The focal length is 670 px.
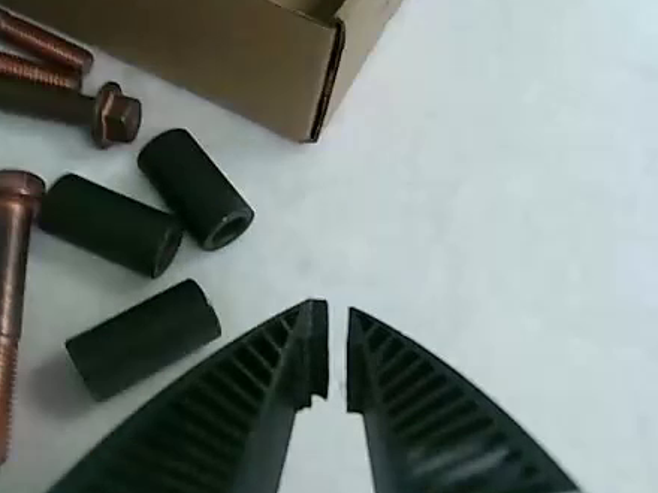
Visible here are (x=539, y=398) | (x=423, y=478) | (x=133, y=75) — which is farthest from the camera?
(x=133, y=75)

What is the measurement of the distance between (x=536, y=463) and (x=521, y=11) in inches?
8.67

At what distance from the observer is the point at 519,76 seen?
0.25 m

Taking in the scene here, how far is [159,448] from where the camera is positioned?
0.09 metres

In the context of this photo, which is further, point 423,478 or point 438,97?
point 438,97

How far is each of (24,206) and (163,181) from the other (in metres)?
0.04

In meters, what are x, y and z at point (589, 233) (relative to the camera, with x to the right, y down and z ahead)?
(0.086, -0.004, 0.219)

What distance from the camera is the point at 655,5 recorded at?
27.6cm

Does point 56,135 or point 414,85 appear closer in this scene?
point 56,135

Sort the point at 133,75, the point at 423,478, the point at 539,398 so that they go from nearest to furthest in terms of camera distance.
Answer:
the point at 423,478
the point at 539,398
the point at 133,75

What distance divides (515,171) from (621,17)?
0.10 metres

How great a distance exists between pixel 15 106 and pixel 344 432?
134 mm

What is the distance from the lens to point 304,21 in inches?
6.98

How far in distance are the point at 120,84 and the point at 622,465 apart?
0.621ft

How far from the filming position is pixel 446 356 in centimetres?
19.2

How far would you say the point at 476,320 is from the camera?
0.652 feet

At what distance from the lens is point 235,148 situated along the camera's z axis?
214 millimetres

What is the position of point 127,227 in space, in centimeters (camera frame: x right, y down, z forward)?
(-5.2, -0.5, 18.0)

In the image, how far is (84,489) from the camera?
8.4cm

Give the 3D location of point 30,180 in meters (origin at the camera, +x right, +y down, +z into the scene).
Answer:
(-0.079, -0.018, 0.184)

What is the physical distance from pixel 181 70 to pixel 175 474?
0.510ft

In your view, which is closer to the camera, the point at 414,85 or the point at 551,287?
the point at 551,287

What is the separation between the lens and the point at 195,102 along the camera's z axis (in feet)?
0.72
